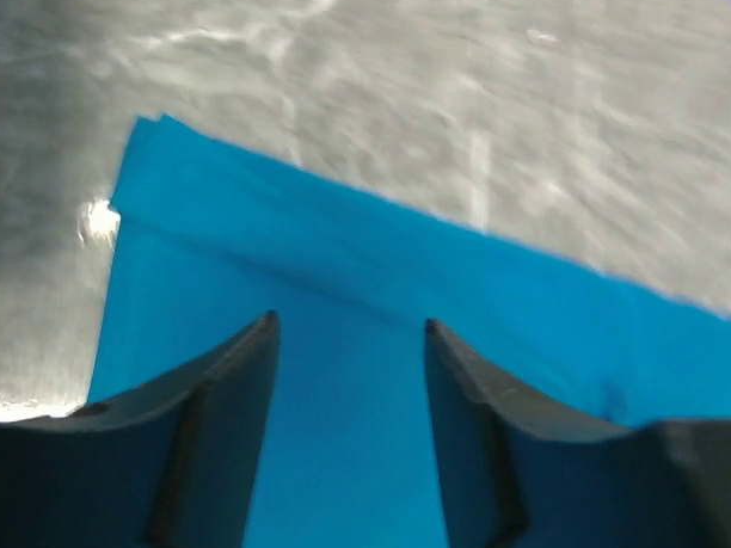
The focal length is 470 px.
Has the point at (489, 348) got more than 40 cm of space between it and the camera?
No

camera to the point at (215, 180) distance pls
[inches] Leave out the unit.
9.5

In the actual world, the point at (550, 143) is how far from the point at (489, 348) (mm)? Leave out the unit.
153

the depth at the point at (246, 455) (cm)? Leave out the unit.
11.5

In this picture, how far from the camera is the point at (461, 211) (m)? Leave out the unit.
0.310

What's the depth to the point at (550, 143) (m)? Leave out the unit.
0.335

